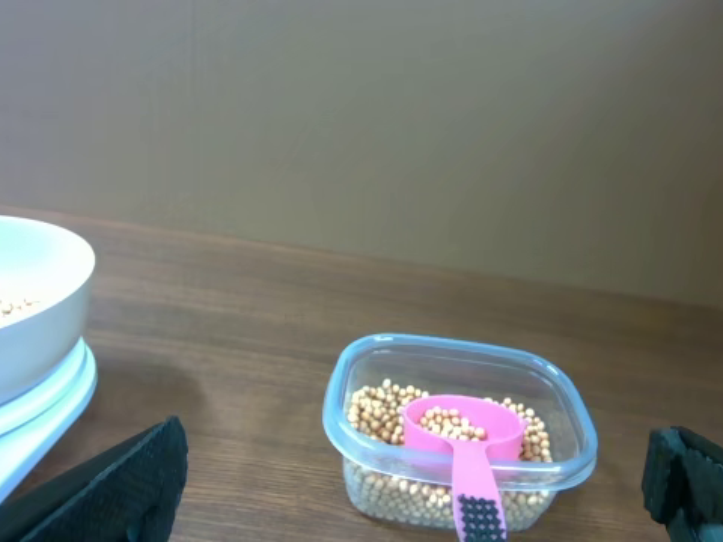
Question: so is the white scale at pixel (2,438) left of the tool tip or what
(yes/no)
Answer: yes

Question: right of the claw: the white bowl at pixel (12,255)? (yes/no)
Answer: no

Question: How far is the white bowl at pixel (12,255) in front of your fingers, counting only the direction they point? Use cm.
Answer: ~24.0 cm

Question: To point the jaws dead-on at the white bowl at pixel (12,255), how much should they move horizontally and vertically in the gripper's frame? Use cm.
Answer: left by 29.1 cm, down by 6.0 cm

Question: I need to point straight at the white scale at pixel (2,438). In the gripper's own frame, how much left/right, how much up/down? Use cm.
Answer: left by 23.6 cm, down by 12.7 cm

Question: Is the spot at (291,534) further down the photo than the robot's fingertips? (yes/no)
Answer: yes

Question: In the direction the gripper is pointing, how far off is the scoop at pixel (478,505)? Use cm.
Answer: ~7.5 cm

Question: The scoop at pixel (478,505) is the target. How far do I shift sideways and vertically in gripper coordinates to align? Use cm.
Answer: right by 2.3 cm, down by 10.5 cm

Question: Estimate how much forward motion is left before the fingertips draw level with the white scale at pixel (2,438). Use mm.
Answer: ~133 mm

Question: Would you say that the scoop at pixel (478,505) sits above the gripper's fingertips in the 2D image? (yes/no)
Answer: no

